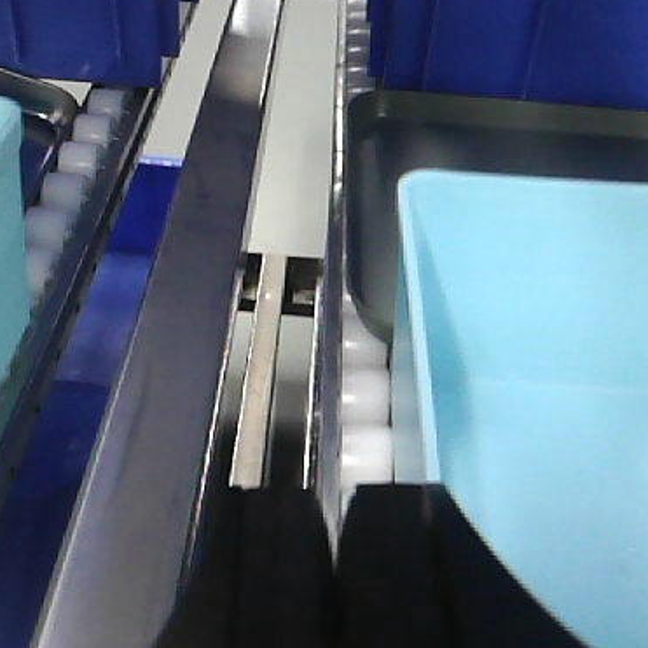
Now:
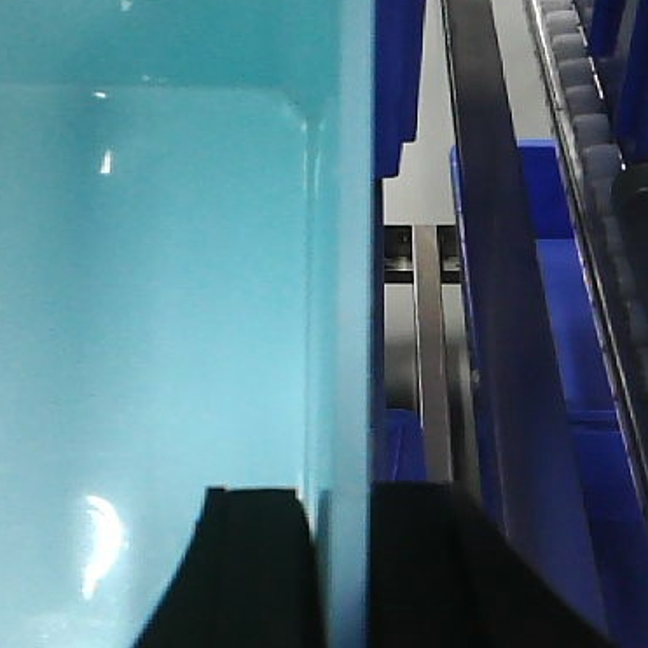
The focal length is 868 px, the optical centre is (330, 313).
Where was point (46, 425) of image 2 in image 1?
out of view
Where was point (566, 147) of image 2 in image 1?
[338, 106]
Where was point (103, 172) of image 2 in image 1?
out of view
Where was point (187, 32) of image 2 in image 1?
out of view
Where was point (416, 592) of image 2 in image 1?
on the gripper
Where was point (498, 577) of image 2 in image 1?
on the gripper
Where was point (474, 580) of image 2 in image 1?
on the gripper
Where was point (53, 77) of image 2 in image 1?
out of view
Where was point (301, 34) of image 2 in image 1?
out of view
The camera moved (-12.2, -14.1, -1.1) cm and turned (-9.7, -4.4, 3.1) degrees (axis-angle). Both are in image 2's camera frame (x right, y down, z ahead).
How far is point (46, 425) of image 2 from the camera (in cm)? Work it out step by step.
Match in image 1: out of view, so can't triangulate
Depth ≈ 18.4 cm
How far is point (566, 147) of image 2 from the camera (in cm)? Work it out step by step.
Match in image 1: (338, 106)
Lens distortion: small
Corrected for the turn = (338, 106) rotated by (9.7, 4.4, -3.1) degrees = (391, -60)
Parallax in y = -60 − 147 = -207 px
Pixels from centre = -60 − 313 = -373 px
Depth = (focal length × move down − pixels from centre × move ahead) ÷ parallax = (868 × (-14.1) − (-373) × (-1.1)) ÷ (-207) = (-12238.8 − 410.3) ÷ (-207) = -12649.1 ÷ (-207) = 61.1 cm
